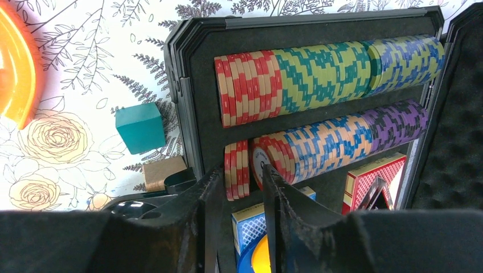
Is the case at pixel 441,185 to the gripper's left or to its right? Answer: right
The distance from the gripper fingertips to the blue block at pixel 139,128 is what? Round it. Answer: 7 cm
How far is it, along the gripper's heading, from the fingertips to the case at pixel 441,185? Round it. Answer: 4 cm
